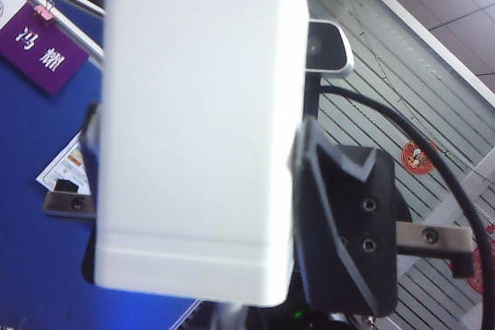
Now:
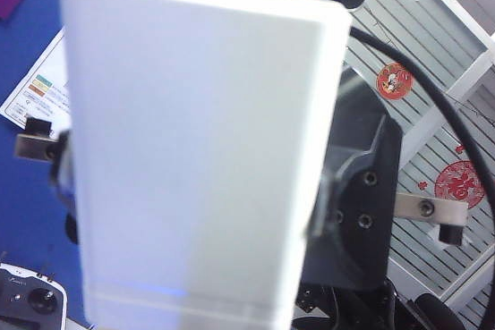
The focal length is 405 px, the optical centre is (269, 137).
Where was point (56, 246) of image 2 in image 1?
[75, 315]
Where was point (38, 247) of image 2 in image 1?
[58, 315]
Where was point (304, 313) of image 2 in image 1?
out of view
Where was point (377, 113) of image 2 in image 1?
moved
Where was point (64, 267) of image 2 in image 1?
out of view
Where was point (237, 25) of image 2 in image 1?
moved
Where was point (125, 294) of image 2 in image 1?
moved
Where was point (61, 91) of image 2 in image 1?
hidden
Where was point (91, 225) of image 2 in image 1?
moved
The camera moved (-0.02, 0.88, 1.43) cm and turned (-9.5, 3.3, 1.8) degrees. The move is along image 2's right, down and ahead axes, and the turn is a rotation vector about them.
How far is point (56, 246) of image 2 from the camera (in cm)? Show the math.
In image 1: (75, 315)
Lens distortion: small
With the camera's turn undone = (75, 315) rotated by (9.5, -3.3, -1.8) degrees = (62, 250)
Shift in x = 62 − 56 = 6 px, too small to triangulate
Depth ≈ 54.9 cm
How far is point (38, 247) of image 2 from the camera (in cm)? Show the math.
In image 1: (58, 315)
Lens distortion: small
With the camera's turn undone = (58, 315) rotated by (9.5, -3.3, -1.8) degrees = (45, 250)
Shift in x = 45 − 38 = 7 px, too small to triangulate
Depth ≈ 54.3 cm
